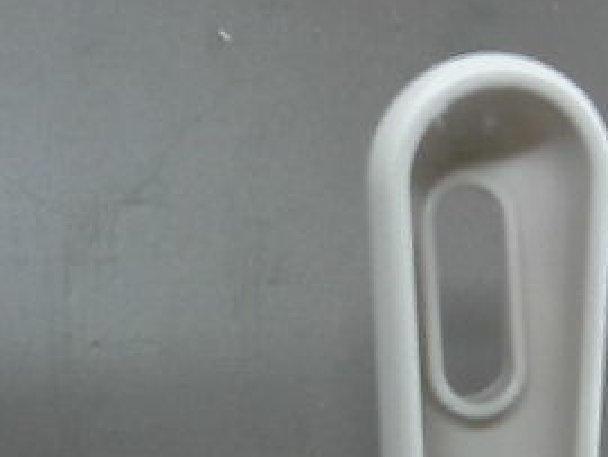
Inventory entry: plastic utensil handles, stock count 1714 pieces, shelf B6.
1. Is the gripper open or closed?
Can't tell, no gripper is clearly visible
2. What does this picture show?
A pale plastic piece with a rounded end, a raised rim and an oblong hole lies on a plain grey surface.
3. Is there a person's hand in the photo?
No, there is no hand in view.
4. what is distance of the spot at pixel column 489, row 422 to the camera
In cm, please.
14.9 centimetres
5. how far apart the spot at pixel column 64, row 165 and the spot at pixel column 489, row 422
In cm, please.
11.8 centimetres
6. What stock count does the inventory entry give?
1714 pieces
